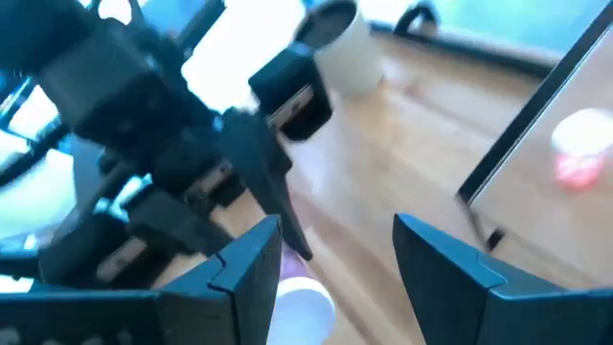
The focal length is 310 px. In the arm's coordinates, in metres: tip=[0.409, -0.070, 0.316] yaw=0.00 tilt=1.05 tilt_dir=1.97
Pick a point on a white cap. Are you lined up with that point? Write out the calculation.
White cap: pixel (581, 137)
Going straight down, the gripper lands at: (488, 321)
Error right in the image: about 0.099 m
Error up in the image: about 0.069 m
Image right, in the arm's axes = (cos(yaw), sin(yaw)) = (cos(0.00), sin(0.00)) = (1.000, 0.000)
Image up, in the arm's axes = (-sin(yaw), cos(yaw)) = (0.000, 1.000)
Move = error right * image right + error up * image up = 0.099 * (1.000, 0.000) + 0.069 * (0.000, 1.000) = (0.099, 0.069) m
Goal = tip + move = (0.409, -0.070) + (0.099, 0.069) = (0.508, -0.001) m
Distance to move = sqrt(0.099^2 + 0.069^2) = 0.121 m
Lined up (within 0.02 m)? 0.121 >= 0.02, so no
